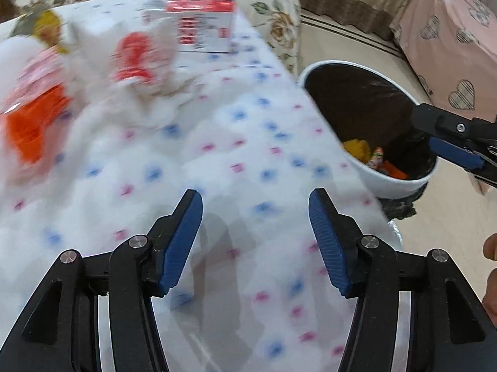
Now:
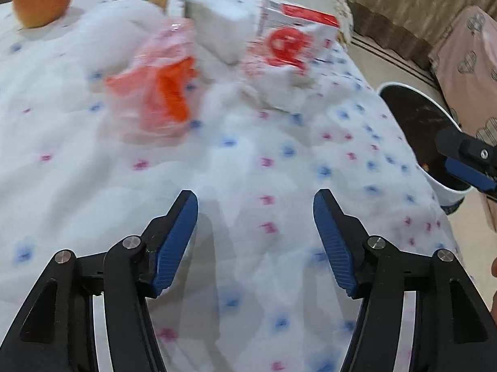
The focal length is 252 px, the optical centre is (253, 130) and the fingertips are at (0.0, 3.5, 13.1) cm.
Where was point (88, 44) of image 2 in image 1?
out of view
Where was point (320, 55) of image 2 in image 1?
[217, 46]
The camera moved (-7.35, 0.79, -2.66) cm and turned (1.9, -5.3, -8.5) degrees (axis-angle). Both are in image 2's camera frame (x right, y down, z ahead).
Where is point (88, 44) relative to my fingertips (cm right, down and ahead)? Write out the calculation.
In image 1: out of view, so can't triangulate
Depth by eye: about 15.0 cm
Right of the camera: about -12.3 cm
Down from the camera: about -6.4 cm
From the fingertips = (right, down, depth) - fingertips = (-12.3, -6.4, 15.0) - (0.0, 3.5, 13.1) = (-12.3, -9.9, 1.9) cm
Between the fingers? no
